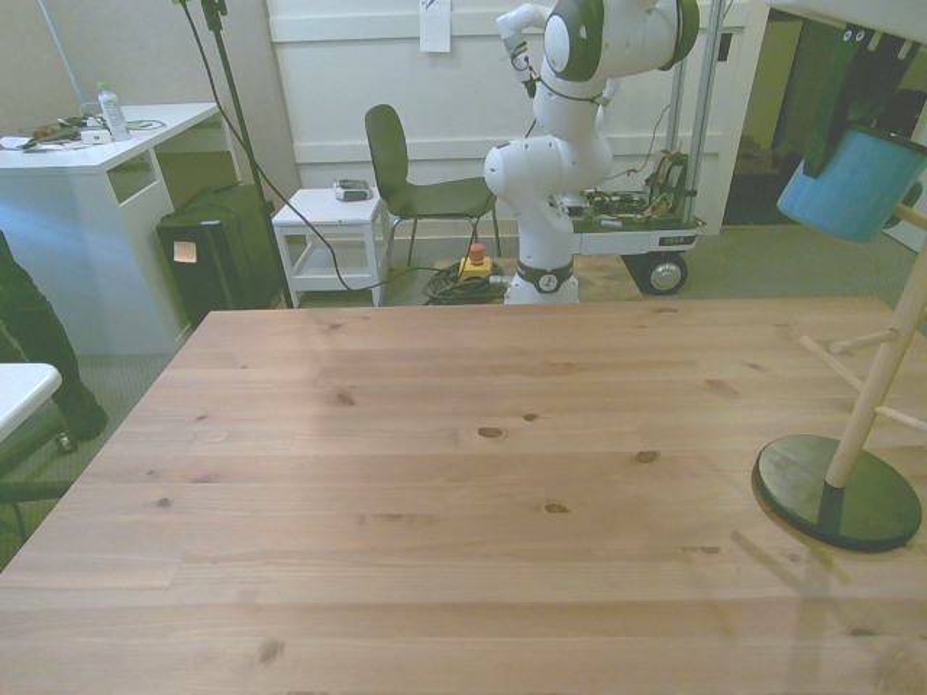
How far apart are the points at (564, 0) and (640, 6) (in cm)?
9.7
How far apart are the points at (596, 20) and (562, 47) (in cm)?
5.0
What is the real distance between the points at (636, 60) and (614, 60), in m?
0.033
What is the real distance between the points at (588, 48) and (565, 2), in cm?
6.6
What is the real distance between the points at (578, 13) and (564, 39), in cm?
3.4
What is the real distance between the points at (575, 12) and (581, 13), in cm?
0.8
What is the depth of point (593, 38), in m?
0.724
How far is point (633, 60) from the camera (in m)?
0.760
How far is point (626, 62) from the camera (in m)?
0.761
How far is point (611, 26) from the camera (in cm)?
72.5
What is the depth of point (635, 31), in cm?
73.3
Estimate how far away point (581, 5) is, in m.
0.712
